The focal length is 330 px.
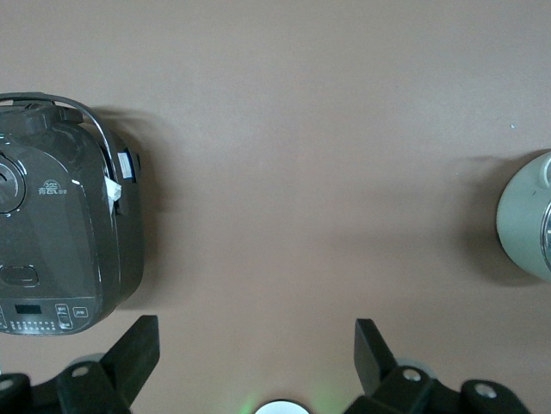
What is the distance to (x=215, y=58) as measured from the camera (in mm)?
621

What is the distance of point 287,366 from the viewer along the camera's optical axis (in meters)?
0.719

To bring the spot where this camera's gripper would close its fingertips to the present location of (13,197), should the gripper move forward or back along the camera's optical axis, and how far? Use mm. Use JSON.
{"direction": "forward", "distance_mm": 301}

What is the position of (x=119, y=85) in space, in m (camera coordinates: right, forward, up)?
(-0.306, 0.638, 0.240)

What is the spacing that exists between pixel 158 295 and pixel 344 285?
392mm

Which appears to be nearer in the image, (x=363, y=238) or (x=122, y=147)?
(x=122, y=147)

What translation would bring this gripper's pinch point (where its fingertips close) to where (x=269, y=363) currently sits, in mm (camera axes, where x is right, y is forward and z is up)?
(-8, 556, -268)

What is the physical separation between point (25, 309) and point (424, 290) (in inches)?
28.04

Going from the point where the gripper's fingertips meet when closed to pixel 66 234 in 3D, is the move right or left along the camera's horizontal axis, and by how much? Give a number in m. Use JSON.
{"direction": "left", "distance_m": 0.299}

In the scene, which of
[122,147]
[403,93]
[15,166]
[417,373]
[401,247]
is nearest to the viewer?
[417,373]

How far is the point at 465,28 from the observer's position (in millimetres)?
590

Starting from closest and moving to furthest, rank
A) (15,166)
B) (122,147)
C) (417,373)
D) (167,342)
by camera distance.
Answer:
1. (417,373)
2. (15,166)
3. (122,147)
4. (167,342)

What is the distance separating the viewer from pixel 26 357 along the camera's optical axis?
75.0 cm

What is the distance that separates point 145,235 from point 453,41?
69.2cm

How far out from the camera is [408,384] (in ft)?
0.330

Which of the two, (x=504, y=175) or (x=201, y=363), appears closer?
(x=504, y=175)

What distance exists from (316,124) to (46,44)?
1.761 ft

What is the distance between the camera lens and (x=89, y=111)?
511 mm

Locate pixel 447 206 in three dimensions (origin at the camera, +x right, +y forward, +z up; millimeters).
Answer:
(328, 644, 8)

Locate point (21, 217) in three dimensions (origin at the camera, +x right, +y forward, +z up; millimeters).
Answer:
(-369, 477, -10)

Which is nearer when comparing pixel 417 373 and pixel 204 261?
pixel 417 373

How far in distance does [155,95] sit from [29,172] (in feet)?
0.878

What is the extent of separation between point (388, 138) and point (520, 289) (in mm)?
406

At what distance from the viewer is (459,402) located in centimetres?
9.9

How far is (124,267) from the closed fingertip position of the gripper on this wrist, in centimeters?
46.9

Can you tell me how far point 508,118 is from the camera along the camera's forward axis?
24.07 inches

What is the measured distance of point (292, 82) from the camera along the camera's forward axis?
621 mm
